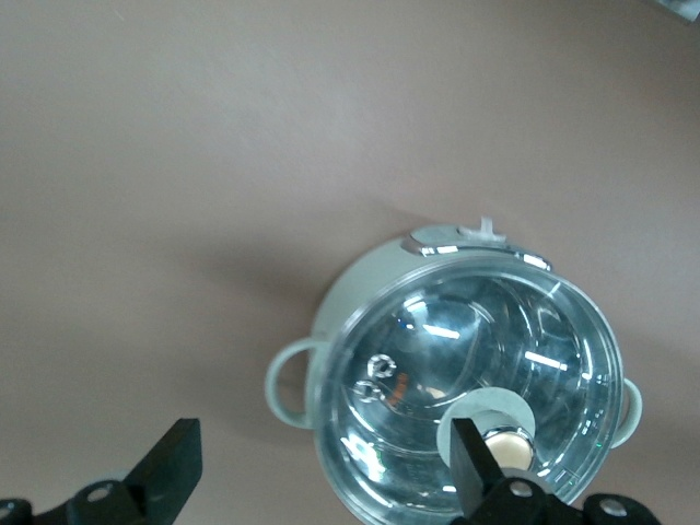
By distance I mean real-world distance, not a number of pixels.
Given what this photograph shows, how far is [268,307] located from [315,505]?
0.774 ft

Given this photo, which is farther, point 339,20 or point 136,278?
point 136,278

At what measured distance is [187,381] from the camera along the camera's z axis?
430 millimetres

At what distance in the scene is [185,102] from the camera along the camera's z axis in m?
0.381

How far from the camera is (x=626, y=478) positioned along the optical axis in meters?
0.510

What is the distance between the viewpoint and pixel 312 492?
1.538 ft

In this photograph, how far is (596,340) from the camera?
32.4 centimetres

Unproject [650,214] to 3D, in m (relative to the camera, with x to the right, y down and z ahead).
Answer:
(0.317, -0.056, 0.448)

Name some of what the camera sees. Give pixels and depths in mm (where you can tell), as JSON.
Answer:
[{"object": "pot", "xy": [471, 384]}, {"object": "knob", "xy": [504, 442], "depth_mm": 257}]

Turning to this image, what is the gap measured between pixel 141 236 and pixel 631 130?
49.7 cm

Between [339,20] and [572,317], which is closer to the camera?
[572,317]

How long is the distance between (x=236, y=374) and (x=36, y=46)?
13.51 inches

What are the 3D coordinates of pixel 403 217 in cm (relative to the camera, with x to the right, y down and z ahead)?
(4.9, -5.0, 42.1)

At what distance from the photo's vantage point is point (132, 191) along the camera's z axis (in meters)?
0.391

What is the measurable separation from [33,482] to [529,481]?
523 mm

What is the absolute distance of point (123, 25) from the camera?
0.364 m

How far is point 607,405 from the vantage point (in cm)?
33.3

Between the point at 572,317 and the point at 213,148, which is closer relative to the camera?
the point at 572,317
